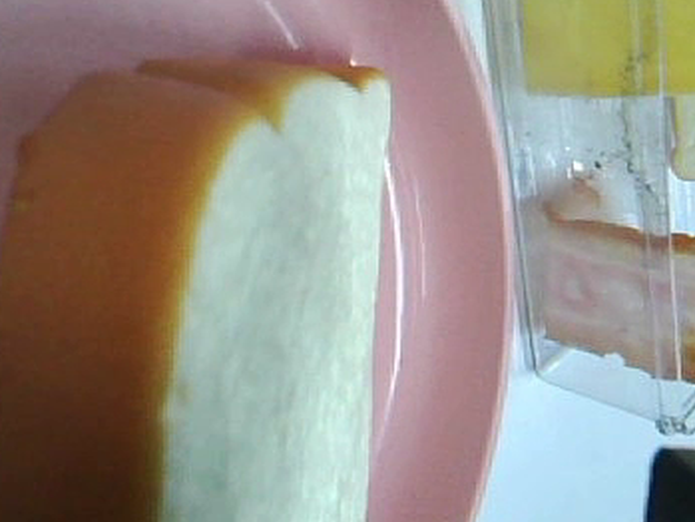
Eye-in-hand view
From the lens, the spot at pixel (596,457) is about 36.5 centimetres away.
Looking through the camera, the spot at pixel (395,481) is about 24.2 centimetres away.
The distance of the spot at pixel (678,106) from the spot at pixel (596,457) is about 13.1 centimetres.
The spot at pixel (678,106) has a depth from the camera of 35.3 centimetres.
